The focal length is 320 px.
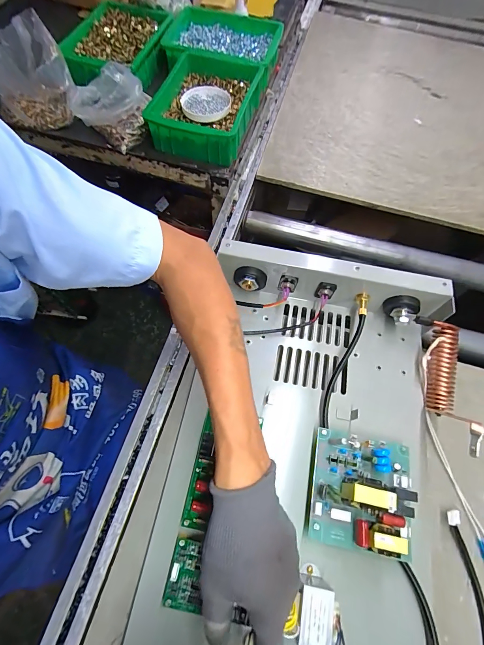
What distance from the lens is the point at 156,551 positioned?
0.386 m

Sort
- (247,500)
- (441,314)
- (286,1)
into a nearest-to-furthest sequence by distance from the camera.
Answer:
(247,500) < (441,314) < (286,1)

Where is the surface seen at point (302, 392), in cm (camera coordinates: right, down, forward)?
(8.3, 9.7, 43.7)

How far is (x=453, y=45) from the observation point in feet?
2.856

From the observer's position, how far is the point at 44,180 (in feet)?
0.813

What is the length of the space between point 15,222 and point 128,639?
0.423 m

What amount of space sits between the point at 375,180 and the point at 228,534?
2.155 feet

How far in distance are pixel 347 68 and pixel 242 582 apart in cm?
101.9

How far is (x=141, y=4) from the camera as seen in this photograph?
71.3cm

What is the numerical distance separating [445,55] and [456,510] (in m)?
1.059

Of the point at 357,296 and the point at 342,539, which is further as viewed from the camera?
the point at 357,296

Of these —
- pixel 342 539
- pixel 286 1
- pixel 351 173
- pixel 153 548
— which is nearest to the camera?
pixel 342 539

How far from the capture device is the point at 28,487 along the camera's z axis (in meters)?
0.441

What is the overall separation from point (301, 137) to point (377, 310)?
43.5cm

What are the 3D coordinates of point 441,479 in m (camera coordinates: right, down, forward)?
(0.263, 0.206, 0.416)

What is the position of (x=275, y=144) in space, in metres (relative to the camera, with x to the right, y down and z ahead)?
(0.071, -0.374, 0.665)

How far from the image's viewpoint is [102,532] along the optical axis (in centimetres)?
38.9

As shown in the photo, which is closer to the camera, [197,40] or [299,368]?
[299,368]

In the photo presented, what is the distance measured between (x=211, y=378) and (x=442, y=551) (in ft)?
1.198

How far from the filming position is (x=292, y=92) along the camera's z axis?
73.0cm

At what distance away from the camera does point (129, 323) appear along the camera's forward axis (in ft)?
4.187

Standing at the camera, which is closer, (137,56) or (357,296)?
(357,296)

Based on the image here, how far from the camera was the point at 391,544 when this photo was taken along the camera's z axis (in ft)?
1.054
